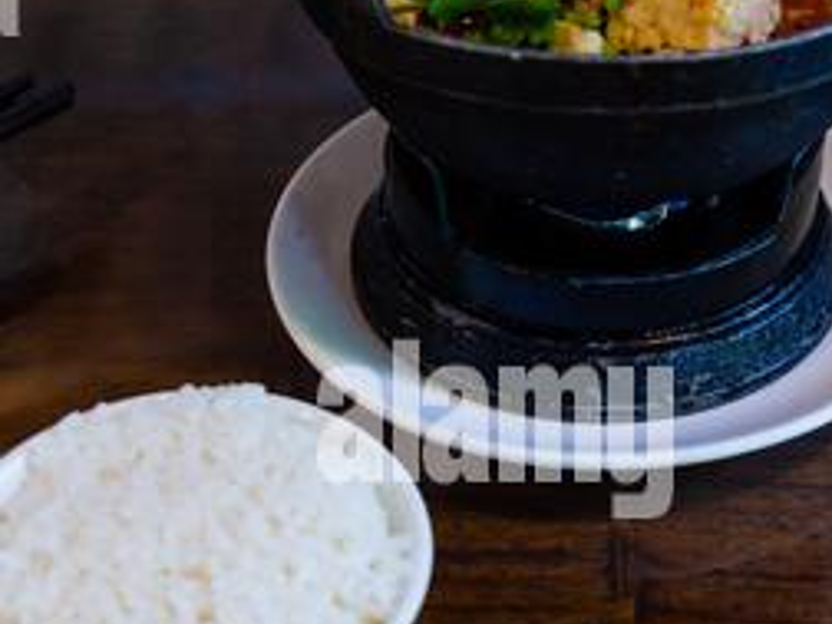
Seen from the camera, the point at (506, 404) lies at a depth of 30.6 in.
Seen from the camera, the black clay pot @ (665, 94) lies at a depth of 27.5 in.
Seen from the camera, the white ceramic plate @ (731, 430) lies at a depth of 30.2 in.
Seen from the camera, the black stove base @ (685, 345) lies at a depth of 30.6 in.
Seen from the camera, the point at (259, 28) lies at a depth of 40.7 in.
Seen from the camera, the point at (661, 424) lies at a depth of 30.3 in.
